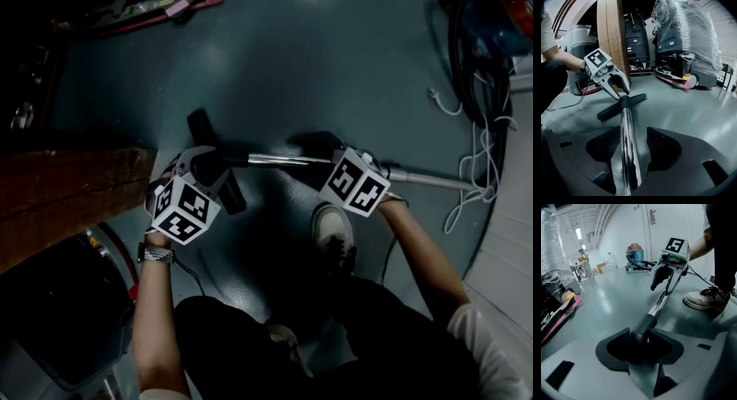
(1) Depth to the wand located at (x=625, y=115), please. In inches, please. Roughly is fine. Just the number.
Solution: 6
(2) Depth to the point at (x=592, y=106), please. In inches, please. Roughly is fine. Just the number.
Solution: 11
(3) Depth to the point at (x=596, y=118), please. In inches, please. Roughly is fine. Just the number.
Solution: 8
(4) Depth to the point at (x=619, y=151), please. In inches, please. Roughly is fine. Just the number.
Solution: 5
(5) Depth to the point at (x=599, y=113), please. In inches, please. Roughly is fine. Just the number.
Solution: 8
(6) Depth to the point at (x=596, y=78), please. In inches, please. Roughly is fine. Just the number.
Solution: 6
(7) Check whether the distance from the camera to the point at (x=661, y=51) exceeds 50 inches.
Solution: no
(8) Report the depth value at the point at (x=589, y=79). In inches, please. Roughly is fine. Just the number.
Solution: 15
